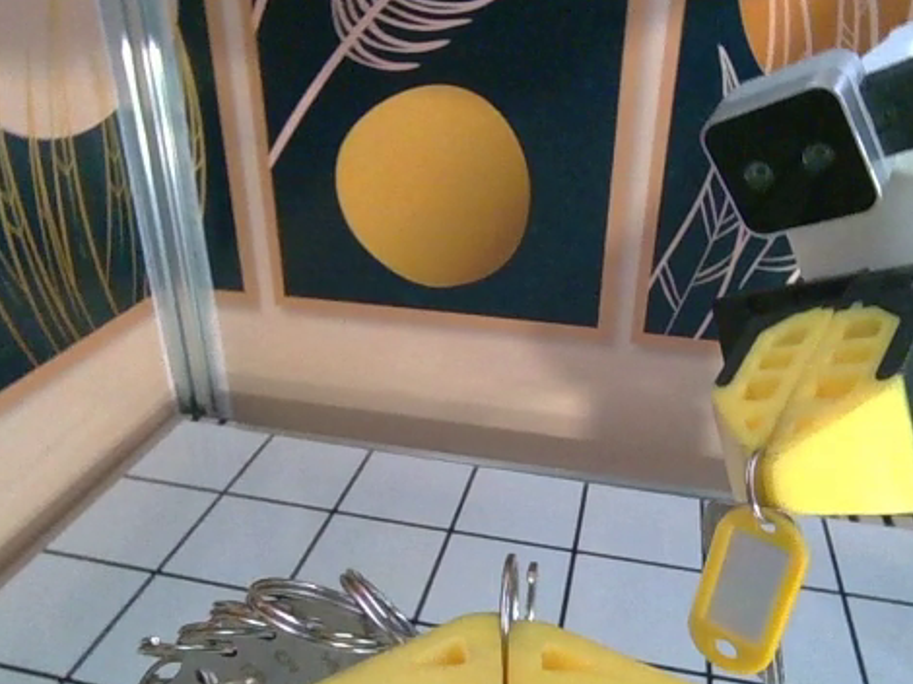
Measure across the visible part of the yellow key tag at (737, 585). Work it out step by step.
True size ≈ 2.2 cm
Opposite edges: (702, 575), (795, 603)
Apparent size = sqrt((795 - 702)^2 + (603 - 575)^2) = 97 px
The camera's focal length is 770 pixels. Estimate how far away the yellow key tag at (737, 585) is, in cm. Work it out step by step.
Distance from the camera = focal length * true size / apparent size = 770 * 2.2 / 97 = 17.5 cm
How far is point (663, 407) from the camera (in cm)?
73.1
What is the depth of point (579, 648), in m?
0.08
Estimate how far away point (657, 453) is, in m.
0.75
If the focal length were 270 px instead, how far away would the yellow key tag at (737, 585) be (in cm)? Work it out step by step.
Distance from the camera = focal length * true size / apparent size = 270 * 2.2 / 97 = 6.1 cm
